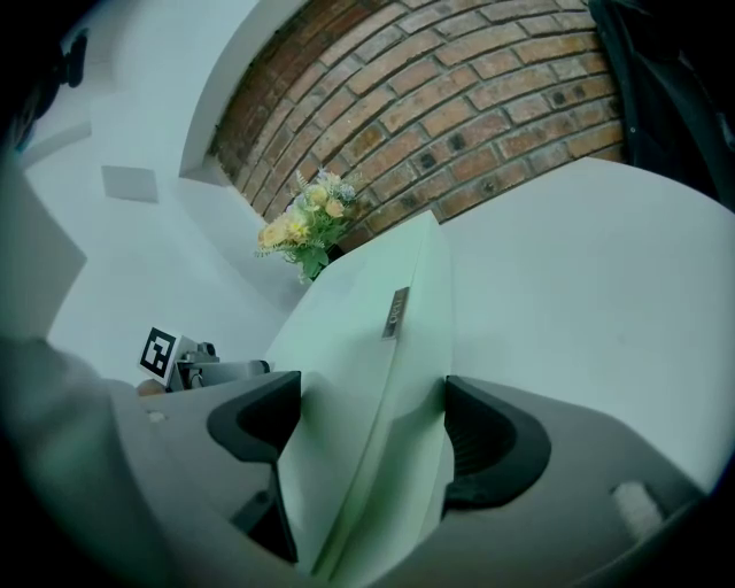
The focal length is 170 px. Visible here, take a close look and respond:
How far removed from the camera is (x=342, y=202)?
347 millimetres

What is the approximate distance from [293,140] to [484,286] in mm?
552

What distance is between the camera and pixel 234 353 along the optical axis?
0.460 meters

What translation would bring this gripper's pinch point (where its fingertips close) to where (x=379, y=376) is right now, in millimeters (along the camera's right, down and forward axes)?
(10, -17, -37)

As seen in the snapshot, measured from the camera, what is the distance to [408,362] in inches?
2.82

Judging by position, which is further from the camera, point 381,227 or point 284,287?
point 284,287

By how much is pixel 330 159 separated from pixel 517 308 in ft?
1.612

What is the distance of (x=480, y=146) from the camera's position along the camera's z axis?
0.266 metres

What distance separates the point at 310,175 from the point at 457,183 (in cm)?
37.1

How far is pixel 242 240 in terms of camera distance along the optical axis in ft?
1.536

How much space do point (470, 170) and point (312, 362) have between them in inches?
17.69

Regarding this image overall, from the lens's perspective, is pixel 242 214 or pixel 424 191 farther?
pixel 242 214

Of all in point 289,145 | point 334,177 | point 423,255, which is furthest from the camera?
point 289,145

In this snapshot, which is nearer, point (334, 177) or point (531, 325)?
point (531, 325)

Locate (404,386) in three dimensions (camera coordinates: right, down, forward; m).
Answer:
(0.014, 0.039, 0.066)

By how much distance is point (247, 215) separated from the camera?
49.6 centimetres

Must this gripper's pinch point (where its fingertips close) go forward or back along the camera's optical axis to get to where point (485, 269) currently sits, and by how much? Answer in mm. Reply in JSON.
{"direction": "forward", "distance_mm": 149}

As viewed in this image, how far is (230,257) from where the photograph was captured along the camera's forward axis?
16.80 inches

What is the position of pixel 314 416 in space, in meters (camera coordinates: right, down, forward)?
(-0.029, 0.062, 0.074)

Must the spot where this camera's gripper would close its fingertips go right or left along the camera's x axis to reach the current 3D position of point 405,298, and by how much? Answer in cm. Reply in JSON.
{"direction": "right", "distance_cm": 2.6}

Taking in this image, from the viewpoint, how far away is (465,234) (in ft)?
1.082

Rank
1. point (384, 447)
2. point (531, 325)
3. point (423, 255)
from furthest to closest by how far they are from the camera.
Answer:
1. point (531, 325)
2. point (423, 255)
3. point (384, 447)

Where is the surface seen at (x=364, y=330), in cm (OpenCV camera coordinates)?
(-0.4, 2.1, 9.6)

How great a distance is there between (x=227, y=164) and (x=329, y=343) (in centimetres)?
72.8

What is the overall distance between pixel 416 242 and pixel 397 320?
0.211 ft

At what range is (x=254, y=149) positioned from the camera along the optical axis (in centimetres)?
37.4

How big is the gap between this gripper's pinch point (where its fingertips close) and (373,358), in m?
0.036
